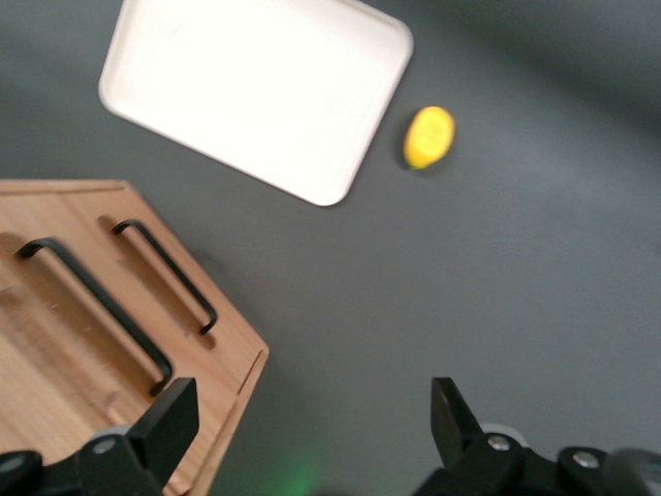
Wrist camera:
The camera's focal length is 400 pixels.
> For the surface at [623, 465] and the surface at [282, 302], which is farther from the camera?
the surface at [282, 302]
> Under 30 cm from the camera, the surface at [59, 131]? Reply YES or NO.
NO
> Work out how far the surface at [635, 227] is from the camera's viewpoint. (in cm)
about 58 cm
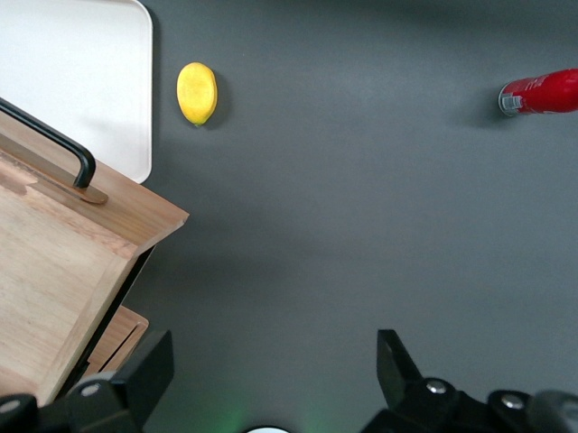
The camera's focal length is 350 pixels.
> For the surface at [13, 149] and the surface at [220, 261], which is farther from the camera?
the surface at [220, 261]
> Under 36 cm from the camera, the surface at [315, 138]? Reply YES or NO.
NO
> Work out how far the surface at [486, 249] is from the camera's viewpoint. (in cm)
about 60 cm
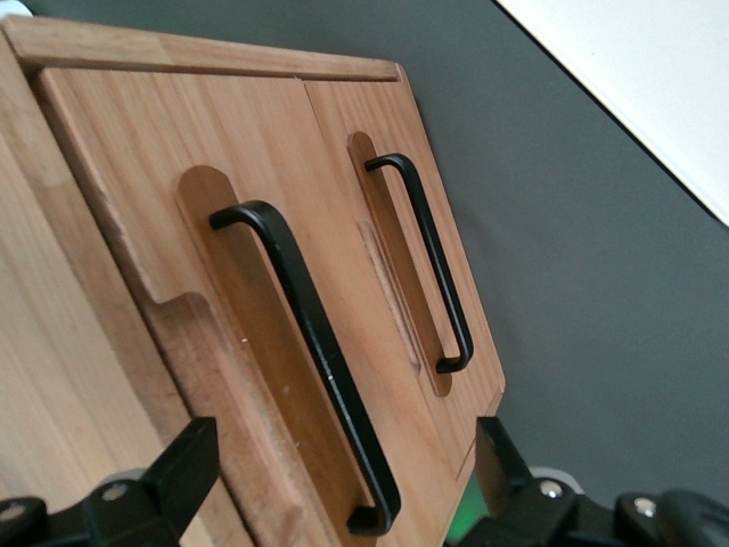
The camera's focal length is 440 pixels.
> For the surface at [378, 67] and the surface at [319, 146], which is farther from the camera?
the surface at [378, 67]
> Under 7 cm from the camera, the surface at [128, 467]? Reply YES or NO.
NO
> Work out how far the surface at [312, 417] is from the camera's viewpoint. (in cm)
about 21 cm
